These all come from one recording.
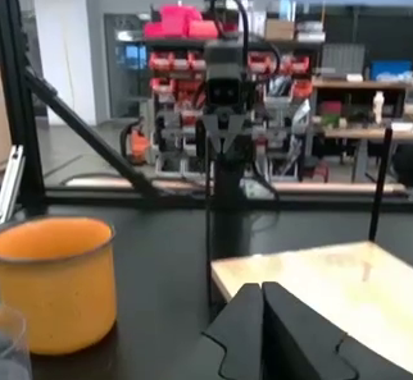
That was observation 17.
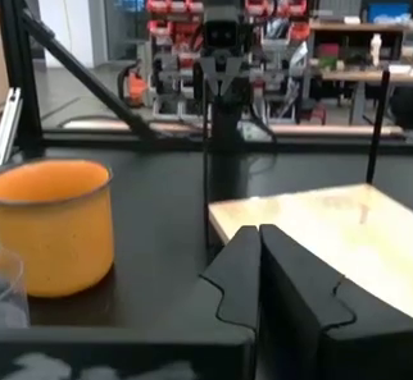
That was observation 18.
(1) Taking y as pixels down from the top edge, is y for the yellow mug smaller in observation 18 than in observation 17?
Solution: yes
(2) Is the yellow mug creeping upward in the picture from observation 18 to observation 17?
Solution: no
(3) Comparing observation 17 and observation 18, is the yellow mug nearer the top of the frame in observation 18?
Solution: yes
